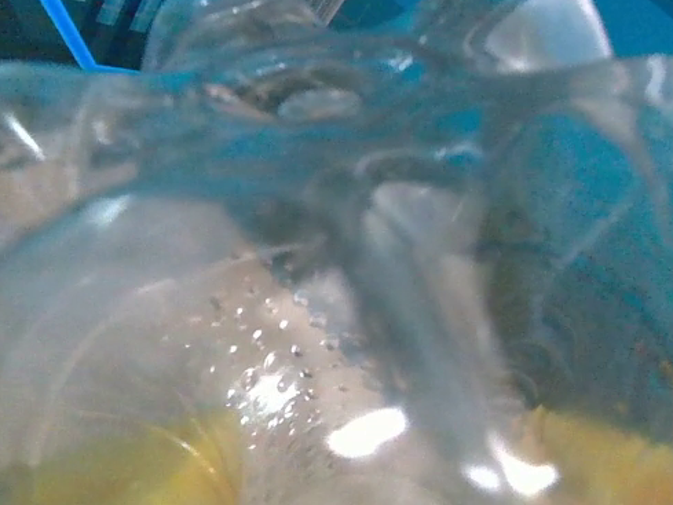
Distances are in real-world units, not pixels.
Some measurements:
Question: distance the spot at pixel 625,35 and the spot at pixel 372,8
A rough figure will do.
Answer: 343 mm or so.

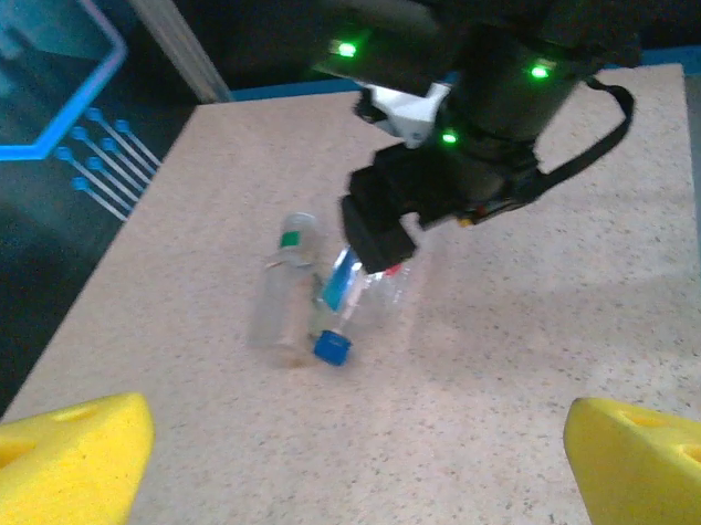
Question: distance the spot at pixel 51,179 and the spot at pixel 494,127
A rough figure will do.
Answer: 569 mm or so.

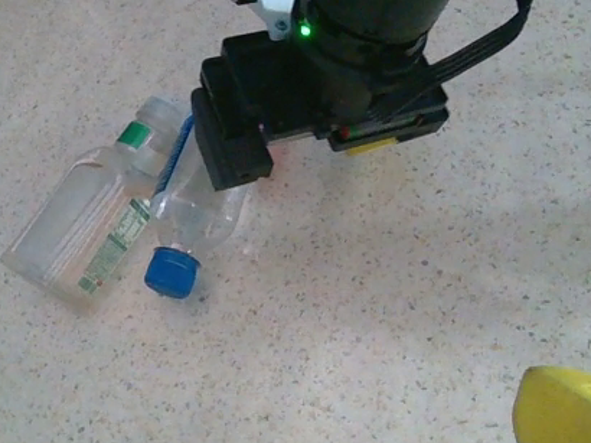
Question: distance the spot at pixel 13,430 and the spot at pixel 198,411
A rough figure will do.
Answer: 130 mm or so.

